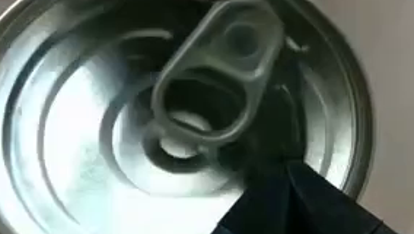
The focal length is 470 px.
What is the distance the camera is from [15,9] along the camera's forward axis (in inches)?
4.72

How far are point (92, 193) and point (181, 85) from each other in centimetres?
4.1

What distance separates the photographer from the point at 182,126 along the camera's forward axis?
0.427 feet

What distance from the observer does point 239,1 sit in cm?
11.9

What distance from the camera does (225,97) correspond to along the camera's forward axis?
129mm

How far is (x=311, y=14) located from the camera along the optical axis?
0.122 meters

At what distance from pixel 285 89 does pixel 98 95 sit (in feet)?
0.166

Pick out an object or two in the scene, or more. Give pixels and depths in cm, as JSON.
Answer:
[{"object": "tin", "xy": [166, 115], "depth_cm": 13.0}]

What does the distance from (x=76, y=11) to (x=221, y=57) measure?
0.038m

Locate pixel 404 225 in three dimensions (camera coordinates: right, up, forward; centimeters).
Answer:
(6.8, -3.7, 15.8)

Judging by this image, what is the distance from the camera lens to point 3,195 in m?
0.138

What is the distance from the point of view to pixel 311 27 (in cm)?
12.4

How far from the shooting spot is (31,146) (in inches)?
5.29

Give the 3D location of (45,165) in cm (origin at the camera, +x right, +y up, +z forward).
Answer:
(-4.5, -1.4, 13.6)
